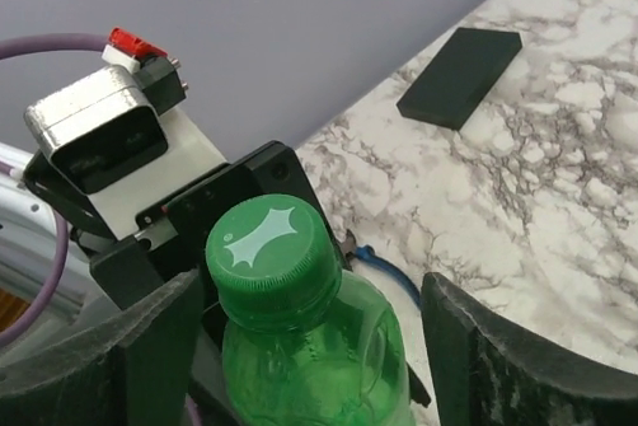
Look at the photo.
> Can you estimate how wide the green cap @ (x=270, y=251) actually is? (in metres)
0.028 m
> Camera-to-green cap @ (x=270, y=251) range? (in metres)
0.114 m
